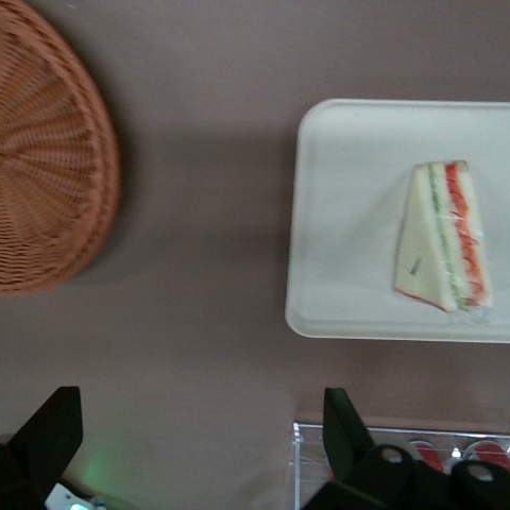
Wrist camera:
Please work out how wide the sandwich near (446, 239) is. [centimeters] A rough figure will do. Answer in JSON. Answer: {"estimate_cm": 8}
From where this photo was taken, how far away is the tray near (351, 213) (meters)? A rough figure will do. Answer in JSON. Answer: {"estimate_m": 0.43}
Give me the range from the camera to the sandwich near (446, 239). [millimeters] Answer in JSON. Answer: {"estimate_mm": 370}
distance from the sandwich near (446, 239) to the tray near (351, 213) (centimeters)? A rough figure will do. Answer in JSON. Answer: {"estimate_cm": 10}
